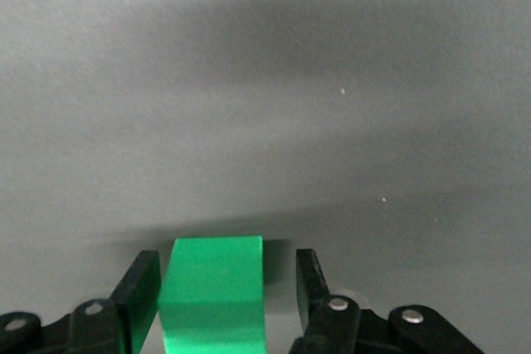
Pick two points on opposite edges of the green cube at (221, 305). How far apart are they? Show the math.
True size ≈ 3.4 cm
Endpoints: (158, 308), (263, 304)
Apparent size = sqrt((263 - 158)^2 + (308 - 304)^2) = 105 px
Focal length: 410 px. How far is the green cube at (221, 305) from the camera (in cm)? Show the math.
Distance from the camera = focal length * true size / apparent size = 410 * 3.4 / 105 = 13.3 cm
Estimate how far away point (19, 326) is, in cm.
10.5
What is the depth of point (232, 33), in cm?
13.2
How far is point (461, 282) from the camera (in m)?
0.166
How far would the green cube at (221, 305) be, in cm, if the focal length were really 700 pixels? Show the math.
Distance from the camera = focal length * true size / apparent size = 700 * 3.4 / 105 = 22.7 cm
